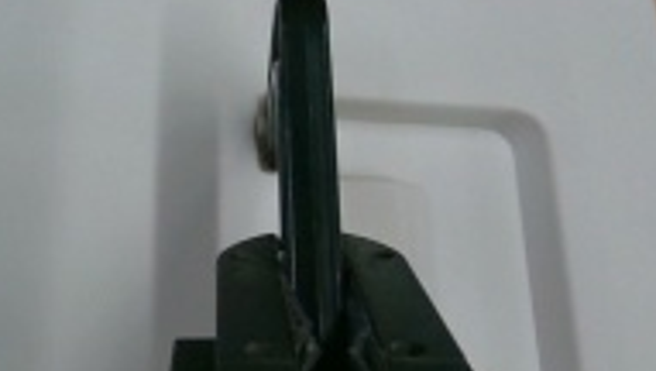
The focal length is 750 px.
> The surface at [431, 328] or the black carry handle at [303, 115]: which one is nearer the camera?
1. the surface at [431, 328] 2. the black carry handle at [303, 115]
1.
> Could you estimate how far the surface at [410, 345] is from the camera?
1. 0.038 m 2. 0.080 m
2.
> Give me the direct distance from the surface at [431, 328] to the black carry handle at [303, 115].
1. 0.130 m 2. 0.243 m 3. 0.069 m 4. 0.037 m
4.
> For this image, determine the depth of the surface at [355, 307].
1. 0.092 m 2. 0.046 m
1.
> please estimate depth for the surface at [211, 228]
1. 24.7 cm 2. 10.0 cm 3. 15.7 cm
3.
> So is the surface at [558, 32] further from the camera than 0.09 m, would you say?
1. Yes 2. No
1.
